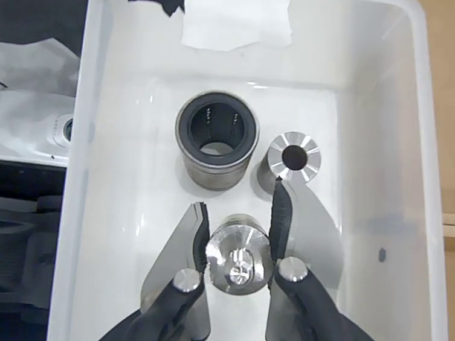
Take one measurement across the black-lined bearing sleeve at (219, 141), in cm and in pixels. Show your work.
Actual size ≈ 5.0 cm
Edges: (175, 127), (252, 152)
Apparent size = √((252 − 175)² + (152 − 127)²) = 81 px
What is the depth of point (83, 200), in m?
0.14
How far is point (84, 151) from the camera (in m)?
0.14
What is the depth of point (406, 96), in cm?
18.0
